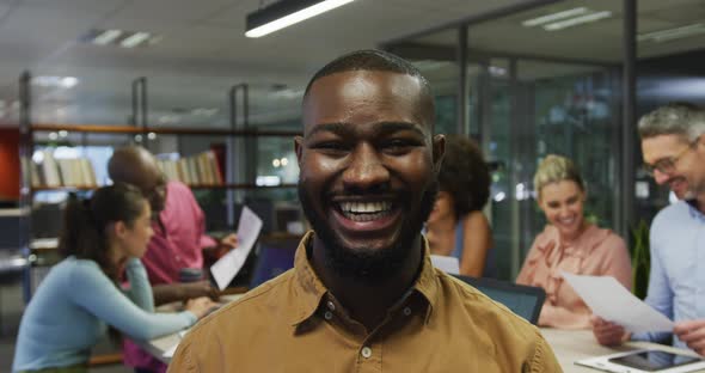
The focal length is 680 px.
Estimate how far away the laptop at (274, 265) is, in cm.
271.4
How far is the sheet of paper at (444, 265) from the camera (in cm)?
219.1
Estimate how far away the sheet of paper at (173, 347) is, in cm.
228.7
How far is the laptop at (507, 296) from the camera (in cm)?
184.2
